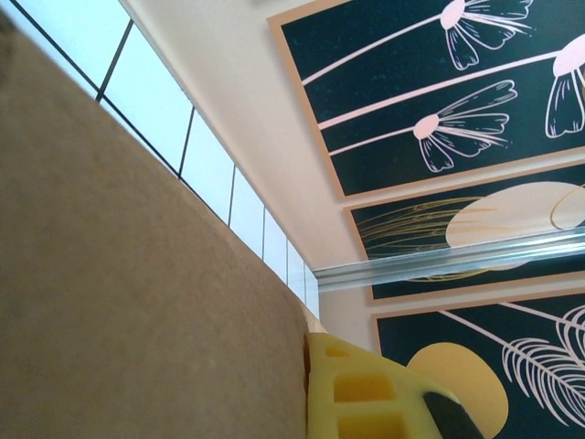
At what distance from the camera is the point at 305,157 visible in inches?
20.55

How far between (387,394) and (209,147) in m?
0.378

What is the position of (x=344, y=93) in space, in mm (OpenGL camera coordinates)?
(64, 153, -432)

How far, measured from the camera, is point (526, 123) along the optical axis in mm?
476

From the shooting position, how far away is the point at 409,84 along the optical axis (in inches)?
16.65

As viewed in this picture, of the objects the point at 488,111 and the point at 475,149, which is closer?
the point at 488,111

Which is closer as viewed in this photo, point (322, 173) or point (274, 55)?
point (274, 55)

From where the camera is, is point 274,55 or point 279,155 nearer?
point 274,55

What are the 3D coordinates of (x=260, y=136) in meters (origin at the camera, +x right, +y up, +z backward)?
(-0.041, 0.114, -0.484)

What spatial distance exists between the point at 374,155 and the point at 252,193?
18.4cm

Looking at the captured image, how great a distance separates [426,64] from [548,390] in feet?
1.947

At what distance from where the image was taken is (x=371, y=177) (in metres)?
0.565

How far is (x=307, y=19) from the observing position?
1.170 feet

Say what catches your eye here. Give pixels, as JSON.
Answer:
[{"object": "cardboard panel", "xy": [118, 274]}]

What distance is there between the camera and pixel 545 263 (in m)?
0.716

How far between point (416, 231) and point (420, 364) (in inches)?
10.21

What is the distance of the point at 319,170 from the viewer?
1.800 ft

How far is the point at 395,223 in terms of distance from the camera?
67.8 centimetres
